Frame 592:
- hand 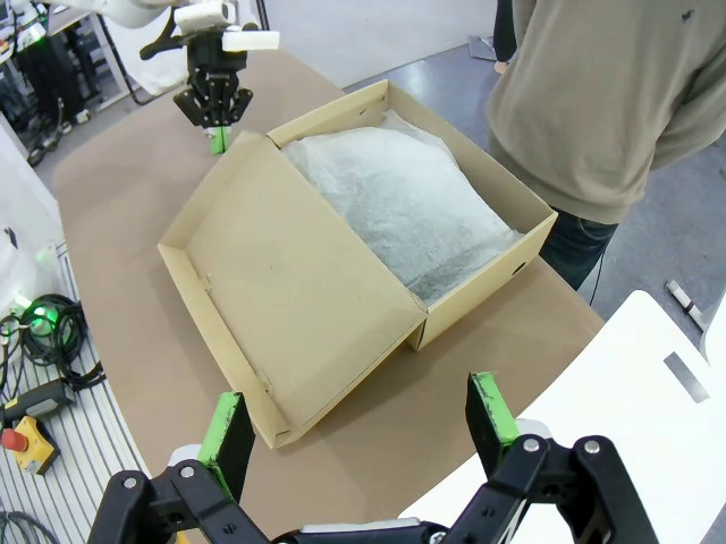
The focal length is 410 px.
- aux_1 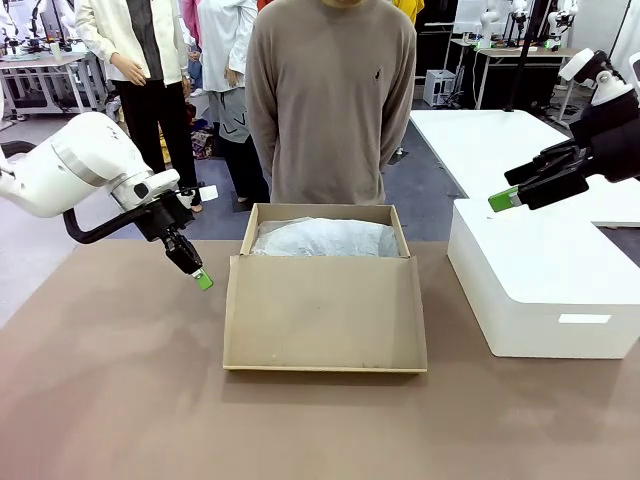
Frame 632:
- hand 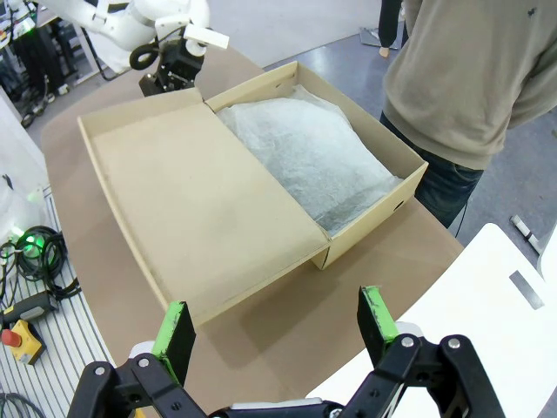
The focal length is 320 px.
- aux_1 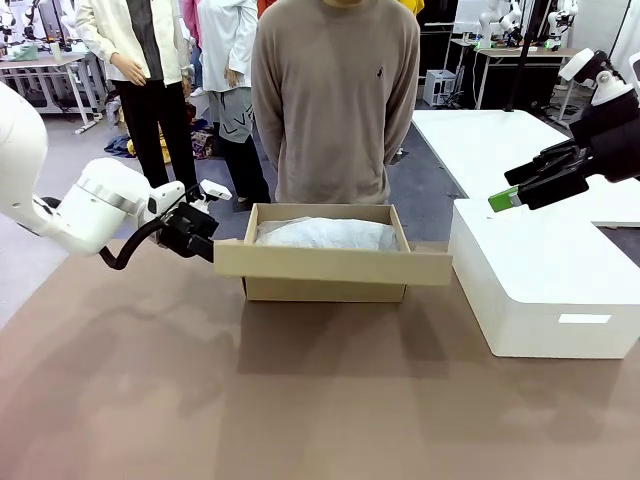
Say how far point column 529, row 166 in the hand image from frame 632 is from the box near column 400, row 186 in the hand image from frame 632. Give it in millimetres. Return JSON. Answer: {"value_mm": 1972}
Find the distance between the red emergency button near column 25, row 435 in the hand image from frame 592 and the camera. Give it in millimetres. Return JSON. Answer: {"value_mm": 497}
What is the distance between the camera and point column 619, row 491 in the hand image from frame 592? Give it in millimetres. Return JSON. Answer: {"value_mm": 71}
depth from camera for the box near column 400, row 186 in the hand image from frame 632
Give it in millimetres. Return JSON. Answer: {"value_mm": 436}
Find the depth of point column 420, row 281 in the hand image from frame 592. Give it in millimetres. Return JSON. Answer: {"value_mm": 477}
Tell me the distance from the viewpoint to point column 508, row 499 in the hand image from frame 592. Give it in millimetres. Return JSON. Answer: {"value_mm": 75}
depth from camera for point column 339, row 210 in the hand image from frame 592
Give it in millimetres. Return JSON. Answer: {"value_mm": 511}
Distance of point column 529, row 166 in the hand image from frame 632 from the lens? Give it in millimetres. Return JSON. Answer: {"value_mm": 1646}
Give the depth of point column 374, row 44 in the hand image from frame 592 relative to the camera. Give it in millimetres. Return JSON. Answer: {"value_mm": 2436}
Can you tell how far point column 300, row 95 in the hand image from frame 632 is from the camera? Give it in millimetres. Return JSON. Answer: {"value_mm": 578}
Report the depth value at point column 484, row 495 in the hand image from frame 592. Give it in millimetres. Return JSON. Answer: {"value_mm": 76}
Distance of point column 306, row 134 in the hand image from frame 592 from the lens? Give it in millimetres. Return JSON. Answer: {"value_mm": 555}
